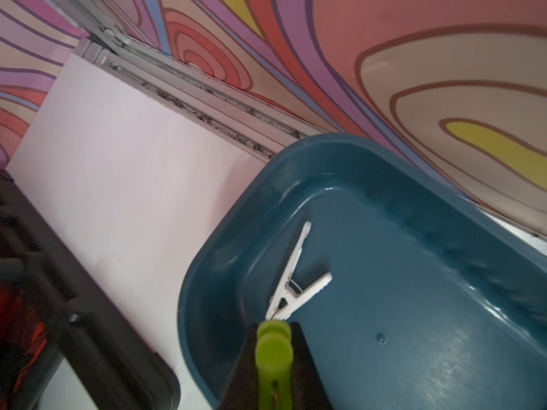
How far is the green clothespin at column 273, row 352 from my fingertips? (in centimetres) I estimate 2.8 cm.
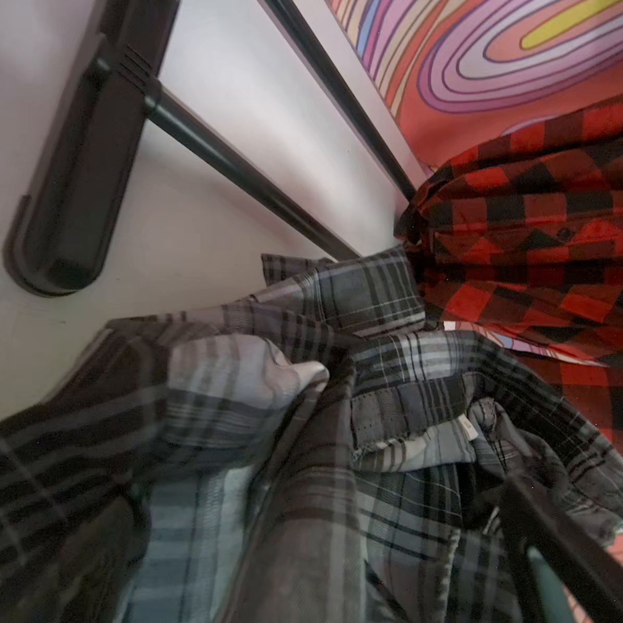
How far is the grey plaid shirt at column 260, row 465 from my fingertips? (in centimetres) I estimate 3.2 cm.
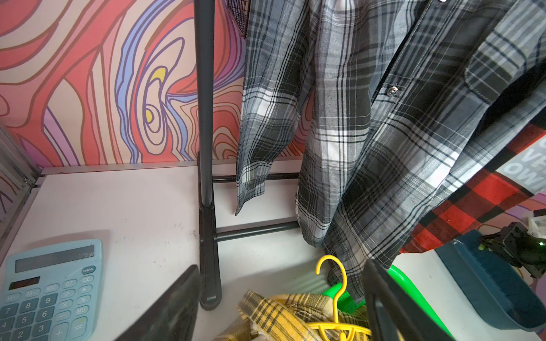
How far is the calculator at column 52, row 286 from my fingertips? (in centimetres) I estimate 43.2 cm.
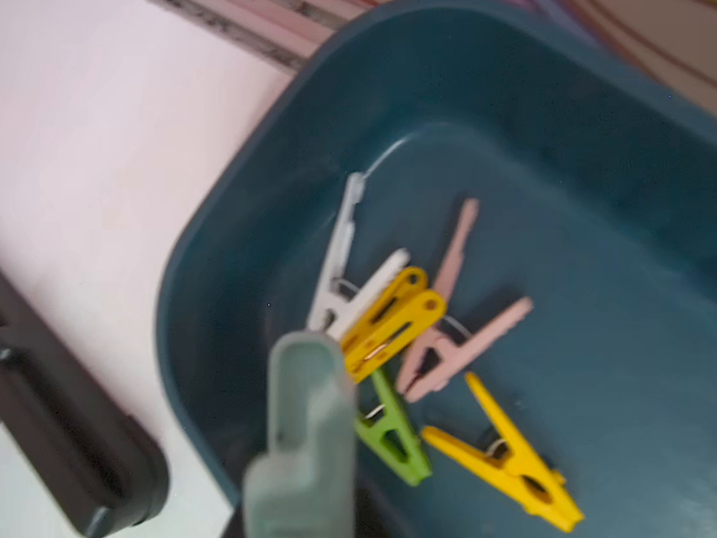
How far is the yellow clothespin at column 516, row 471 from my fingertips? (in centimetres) I estimate 9.9 cm.
